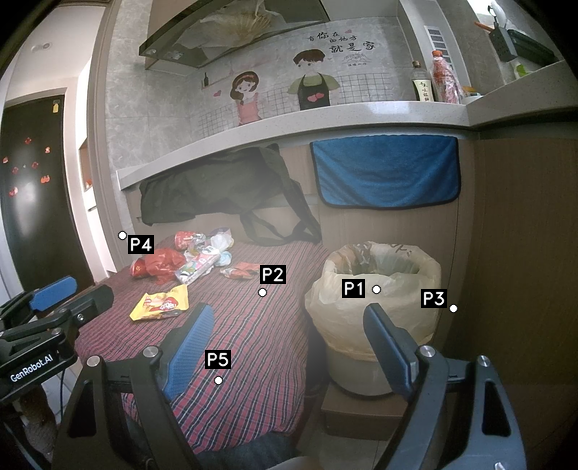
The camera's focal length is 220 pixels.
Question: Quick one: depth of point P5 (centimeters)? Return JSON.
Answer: {"result_cm": 22.4}

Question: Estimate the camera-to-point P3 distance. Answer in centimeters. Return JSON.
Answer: {"result_cm": 50.2}

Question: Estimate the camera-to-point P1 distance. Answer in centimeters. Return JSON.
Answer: {"result_cm": 30.2}

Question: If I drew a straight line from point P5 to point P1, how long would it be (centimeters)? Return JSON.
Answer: {"result_cm": 24.8}

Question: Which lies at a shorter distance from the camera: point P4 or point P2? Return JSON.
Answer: {"result": "point P2"}

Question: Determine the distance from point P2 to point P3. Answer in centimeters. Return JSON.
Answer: {"result_cm": 55.7}

